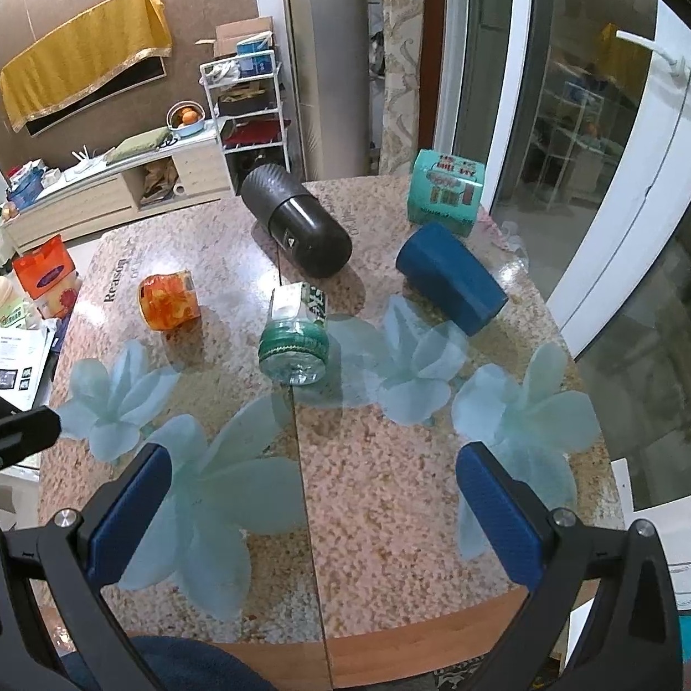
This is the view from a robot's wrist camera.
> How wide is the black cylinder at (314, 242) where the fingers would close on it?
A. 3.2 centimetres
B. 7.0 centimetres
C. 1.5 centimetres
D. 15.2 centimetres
B
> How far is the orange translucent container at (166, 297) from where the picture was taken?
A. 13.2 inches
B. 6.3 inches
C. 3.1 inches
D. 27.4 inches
A
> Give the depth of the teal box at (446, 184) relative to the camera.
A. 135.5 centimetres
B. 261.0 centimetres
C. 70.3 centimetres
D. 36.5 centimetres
D
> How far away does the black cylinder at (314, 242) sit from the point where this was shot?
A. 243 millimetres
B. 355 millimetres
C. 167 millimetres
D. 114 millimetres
B
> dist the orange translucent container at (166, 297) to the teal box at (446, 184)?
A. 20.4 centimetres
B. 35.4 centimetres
B
